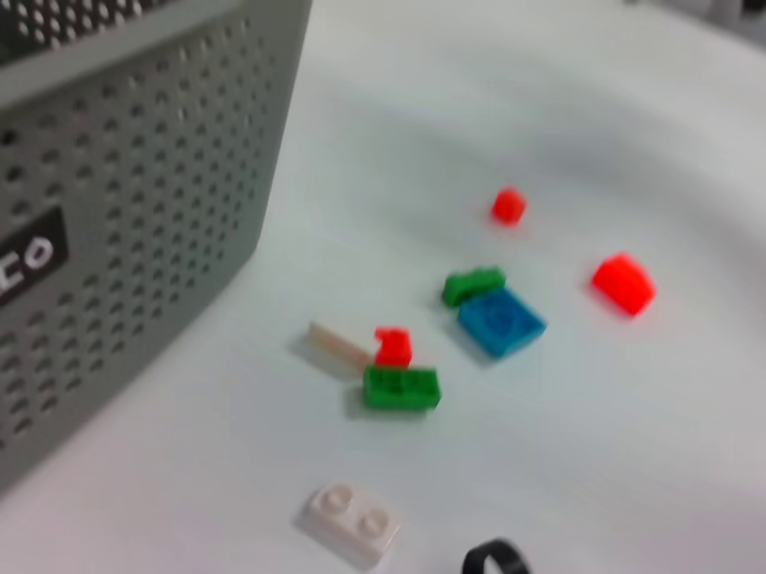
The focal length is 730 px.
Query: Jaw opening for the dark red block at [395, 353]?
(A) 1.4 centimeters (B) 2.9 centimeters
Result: (A)
